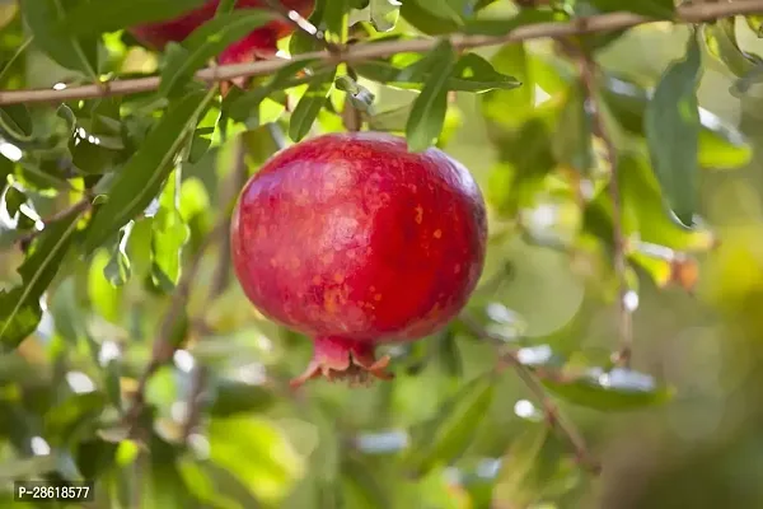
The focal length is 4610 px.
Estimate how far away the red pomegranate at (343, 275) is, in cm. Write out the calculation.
Opposite edges: (231, 255), (485, 255)
Real size ~ 8.4 cm
Size in the image = 485 - 231 = 254 px
Distance from the camera = focal length * real size / size in the image = 4610 * 8.4 / 254 = 152.5 cm
